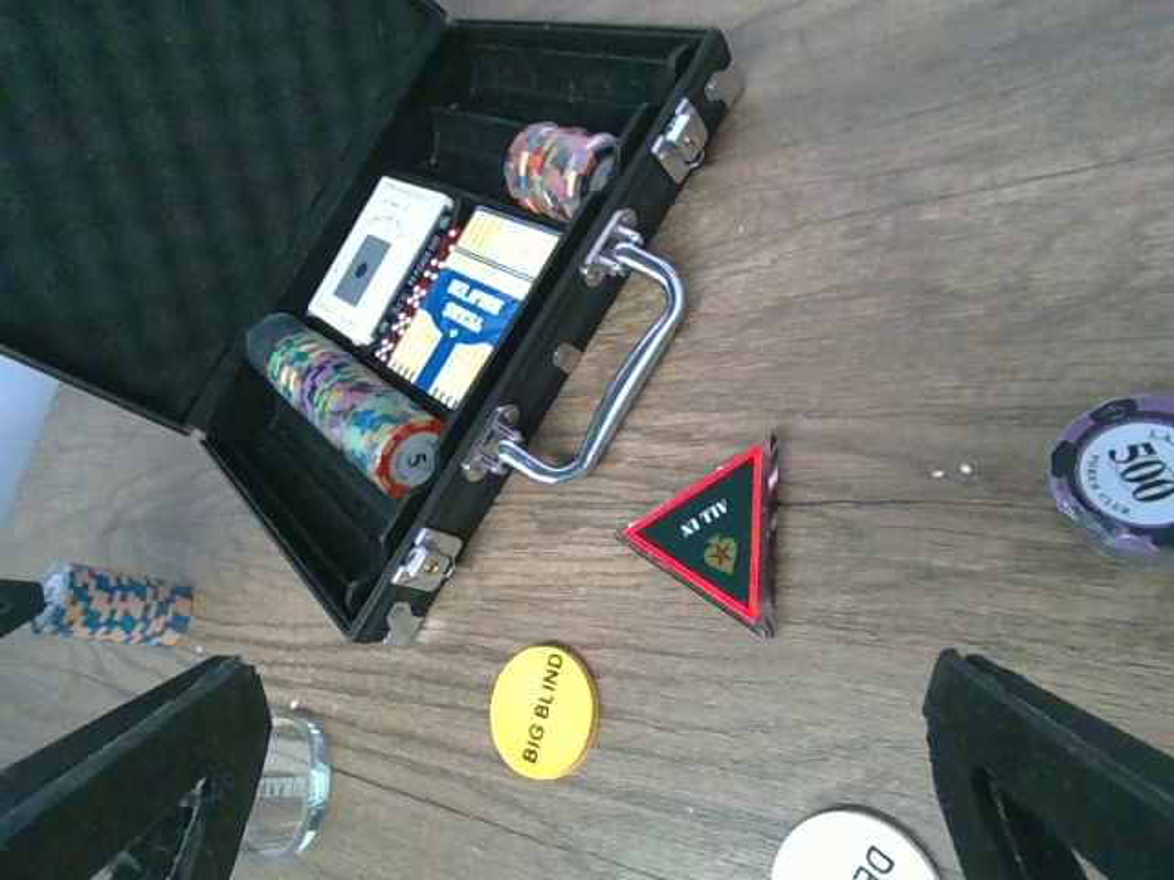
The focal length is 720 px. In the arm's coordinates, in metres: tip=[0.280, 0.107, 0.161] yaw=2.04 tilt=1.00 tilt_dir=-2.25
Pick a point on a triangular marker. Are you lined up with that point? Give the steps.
Triangular marker: pixel (710, 536)
Where the gripper would land if lowered vertically: (867, 740)
Error right in the picture ≈ -0.040 m
Error up in the picture ≈ 0.065 m
Picture right, in the arm's axes = (cos(yaw), sin(yaw)) = (cos(2.04), sin(2.04)) = (-0.452, 0.892)
Picture up, in the arm's axes = (-sin(yaw), cos(yaw)) = (-0.892, -0.452)
Move = error right × picture right + error up × picture up = -0.040 × (-0.452, 0.892) + 0.065 × (-0.892, -0.452) = (-0.040, -0.065) m
Target = tip + move = (0.280, 0.107) + (-0.040, -0.065) = (0.240, 0.042) m
Length of the move = √((-0.040)² + (-0.065)²) = 0.076 m
Lined up (within 0.02 m)? 0.076 ≥ 0.02, so no
